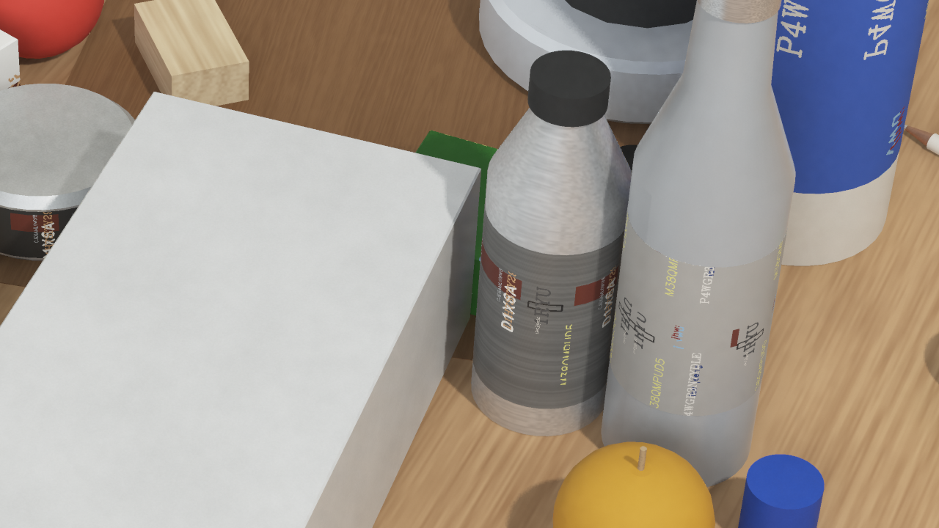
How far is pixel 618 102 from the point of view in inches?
51.08

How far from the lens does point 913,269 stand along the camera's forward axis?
124.3cm

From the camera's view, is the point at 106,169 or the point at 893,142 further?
the point at 893,142

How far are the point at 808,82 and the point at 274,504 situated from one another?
12.31 inches

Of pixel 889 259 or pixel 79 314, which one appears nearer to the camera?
pixel 79 314

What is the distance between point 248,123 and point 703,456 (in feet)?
0.741

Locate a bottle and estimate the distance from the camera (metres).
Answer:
(552,254), 1.090 metres

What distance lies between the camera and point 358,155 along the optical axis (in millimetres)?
1151

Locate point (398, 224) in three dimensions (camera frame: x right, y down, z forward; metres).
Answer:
(-0.027, -0.015, 1.120)

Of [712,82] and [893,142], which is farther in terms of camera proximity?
[893,142]

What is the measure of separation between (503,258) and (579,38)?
222mm

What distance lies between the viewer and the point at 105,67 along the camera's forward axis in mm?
1319

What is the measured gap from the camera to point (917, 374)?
1192 mm

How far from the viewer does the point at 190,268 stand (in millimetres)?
1093

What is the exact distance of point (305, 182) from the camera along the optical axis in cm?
113.6

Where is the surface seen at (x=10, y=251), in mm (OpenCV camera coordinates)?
(-191, -5, 1207)

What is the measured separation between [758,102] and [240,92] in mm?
341

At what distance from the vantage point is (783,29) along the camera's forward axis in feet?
3.822
